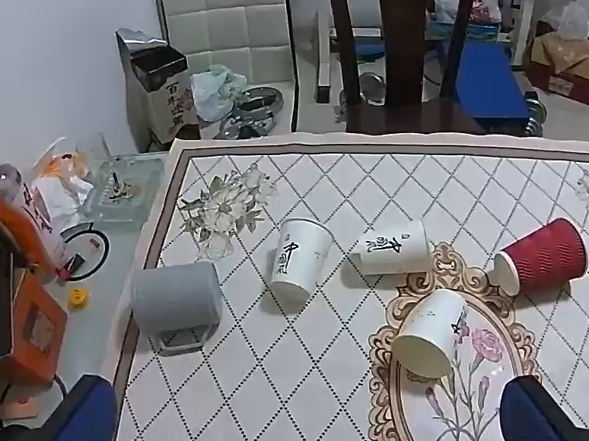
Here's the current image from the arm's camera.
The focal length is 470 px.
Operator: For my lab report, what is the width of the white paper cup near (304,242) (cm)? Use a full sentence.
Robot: A grasp on the white paper cup near (304,242) requires a jaw opening of about 6.2 centimetres.
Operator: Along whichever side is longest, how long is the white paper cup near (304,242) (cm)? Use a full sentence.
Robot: Taking its longest dimension, the white paper cup near (304,242) measures about 10.5 centimetres.
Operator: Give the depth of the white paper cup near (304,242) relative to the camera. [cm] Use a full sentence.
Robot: The white paper cup near (304,242) sits 59.1 centimetres from the camera.
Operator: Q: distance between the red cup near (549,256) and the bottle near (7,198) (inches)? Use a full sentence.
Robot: Between the red cup near (549,256) and the bottle near (7,198), the distance is 28.3 inches.
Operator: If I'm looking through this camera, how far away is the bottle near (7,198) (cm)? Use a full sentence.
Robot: The bottle near (7,198) has a depth from the camera of 53.9 centimetres.
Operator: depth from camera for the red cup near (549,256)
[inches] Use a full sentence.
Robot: The red cup near (549,256) lies at roughly 21.3 inches from the camera.
